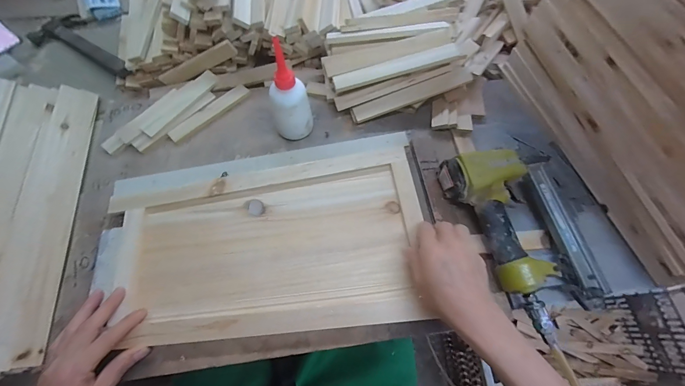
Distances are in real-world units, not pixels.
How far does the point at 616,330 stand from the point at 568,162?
33.93 inches

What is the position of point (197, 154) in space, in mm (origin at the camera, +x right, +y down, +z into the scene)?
(-243, -65, 486)

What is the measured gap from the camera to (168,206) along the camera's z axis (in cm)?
42.6

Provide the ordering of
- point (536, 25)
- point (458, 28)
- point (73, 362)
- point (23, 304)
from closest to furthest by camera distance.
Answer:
1. point (73, 362)
2. point (23, 304)
3. point (536, 25)
4. point (458, 28)

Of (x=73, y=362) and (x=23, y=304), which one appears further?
(x=23, y=304)

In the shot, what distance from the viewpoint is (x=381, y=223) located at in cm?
43.2

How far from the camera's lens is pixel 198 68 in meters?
0.525

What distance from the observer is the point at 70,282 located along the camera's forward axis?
0.403 meters

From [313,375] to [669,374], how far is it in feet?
3.523

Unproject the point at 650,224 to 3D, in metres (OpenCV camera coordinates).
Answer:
(0.385, 0.039, 0.361)

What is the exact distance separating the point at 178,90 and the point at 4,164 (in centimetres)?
27.2

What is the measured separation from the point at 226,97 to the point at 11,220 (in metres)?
0.355

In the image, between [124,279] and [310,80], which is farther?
[310,80]

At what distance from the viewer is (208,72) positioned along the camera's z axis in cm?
52.9

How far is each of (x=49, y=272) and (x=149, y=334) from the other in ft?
0.605

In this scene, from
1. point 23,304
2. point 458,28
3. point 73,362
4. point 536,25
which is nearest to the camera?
point 73,362

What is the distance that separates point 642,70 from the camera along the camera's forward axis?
0.337 metres

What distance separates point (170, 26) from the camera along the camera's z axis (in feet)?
1.621

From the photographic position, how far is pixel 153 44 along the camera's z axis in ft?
1.766

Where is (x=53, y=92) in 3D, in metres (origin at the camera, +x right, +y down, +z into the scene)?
(-0.509, -0.177, 0.510)

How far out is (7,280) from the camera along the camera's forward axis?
14.89 inches

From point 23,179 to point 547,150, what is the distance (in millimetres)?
836

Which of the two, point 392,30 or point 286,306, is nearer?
point 286,306
